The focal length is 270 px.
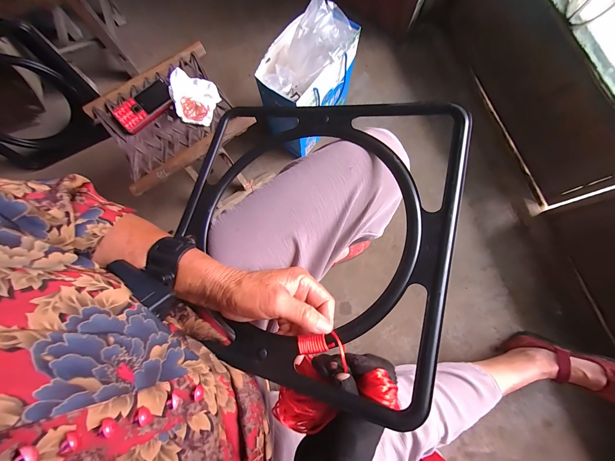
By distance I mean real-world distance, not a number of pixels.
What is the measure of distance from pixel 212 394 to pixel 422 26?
44.52 inches

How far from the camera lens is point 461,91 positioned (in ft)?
2.850

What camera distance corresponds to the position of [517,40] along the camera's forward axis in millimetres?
714

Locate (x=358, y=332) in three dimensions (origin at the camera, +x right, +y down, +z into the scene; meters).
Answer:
(0.051, 0.100, 0.265)

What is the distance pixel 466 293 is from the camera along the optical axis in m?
0.749

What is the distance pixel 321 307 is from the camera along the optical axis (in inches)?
11.15

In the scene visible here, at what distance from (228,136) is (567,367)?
0.867 m

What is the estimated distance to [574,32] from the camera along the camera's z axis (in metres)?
0.565

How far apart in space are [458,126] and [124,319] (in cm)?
35.2

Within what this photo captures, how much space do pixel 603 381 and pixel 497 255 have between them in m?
0.327

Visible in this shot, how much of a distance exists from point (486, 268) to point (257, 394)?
0.737 metres

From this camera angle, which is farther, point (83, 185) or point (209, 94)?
point (209, 94)

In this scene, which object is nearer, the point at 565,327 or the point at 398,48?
the point at 565,327

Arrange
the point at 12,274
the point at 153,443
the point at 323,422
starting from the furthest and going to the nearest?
the point at 323,422 > the point at 153,443 > the point at 12,274

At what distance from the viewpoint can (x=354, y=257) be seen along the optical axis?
767 millimetres

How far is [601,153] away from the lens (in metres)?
0.606

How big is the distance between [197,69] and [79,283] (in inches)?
22.69

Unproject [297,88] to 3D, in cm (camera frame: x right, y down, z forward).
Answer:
(-2.1, -31.2, 59.2)

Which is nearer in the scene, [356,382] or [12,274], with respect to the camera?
[12,274]

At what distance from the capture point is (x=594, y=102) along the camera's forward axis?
0.588 m

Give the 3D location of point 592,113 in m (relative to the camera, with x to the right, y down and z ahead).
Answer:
(0.635, -0.261, 0.598)

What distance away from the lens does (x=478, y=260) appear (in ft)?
2.511

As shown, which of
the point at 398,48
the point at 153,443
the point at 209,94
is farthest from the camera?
the point at 398,48
